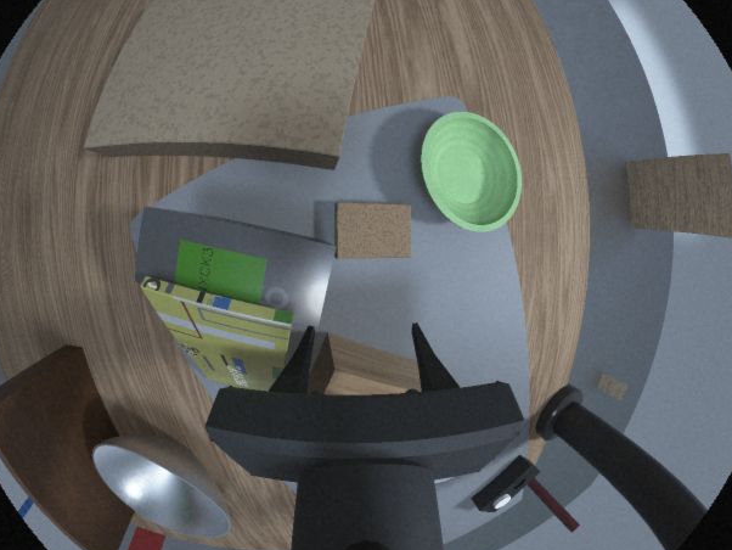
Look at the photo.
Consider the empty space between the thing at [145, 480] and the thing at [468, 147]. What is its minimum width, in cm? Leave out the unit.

27

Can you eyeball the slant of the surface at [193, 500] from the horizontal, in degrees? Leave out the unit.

51

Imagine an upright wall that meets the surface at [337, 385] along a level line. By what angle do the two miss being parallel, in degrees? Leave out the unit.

89

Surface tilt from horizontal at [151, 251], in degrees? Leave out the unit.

0

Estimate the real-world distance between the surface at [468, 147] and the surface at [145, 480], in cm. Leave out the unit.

46

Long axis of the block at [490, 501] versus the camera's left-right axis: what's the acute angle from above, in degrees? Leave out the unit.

47

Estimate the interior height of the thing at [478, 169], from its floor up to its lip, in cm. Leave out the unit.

2

